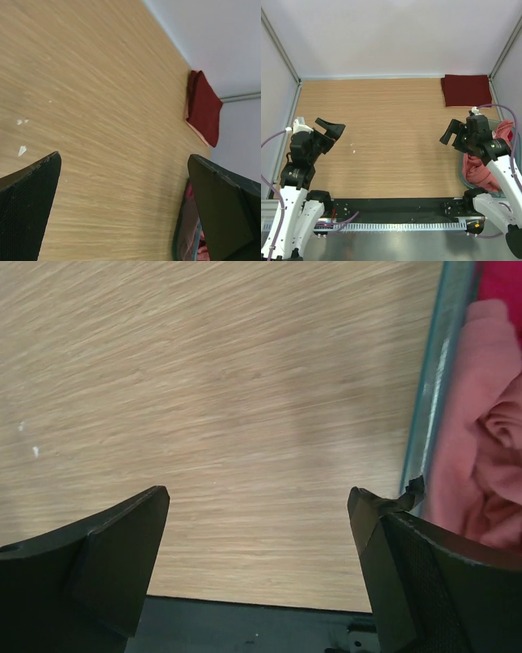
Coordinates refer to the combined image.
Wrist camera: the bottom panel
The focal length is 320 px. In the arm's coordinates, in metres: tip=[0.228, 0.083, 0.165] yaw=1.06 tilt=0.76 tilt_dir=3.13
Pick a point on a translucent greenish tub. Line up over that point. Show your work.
Translucent greenish tub: pixel (430, 375)
Spot straight below the gripper: (330, 442)
Gap right in the image: about 0.072 m
Gap up in the image: about 0.056 m
Image right, in the arm's axes = (cos(yaw), sin(yaw)) = (cos(1.06), sin(1.06)) = (0.489, 0.872)
Image up, in the arm's axes = (-sin(yaw), cos(yaw)) = (-0.872, 0.489)
Move = gap right * image right + gap up * image up = 0.072 * (0.489, 0.872) + 0.056 * (-0.872, 0.489) = (-0.014, 0.090) m
Goal = tip + move = (0.228, 0.083) + (-0.014, 0.090) = (0.214, 0.173) m
Length of the move = sqrt((-0.014)^2 + 0.090^2) = 0.091 m
Lined up before the move (within 0.02 m)? 0.091 >= 0.02, so no
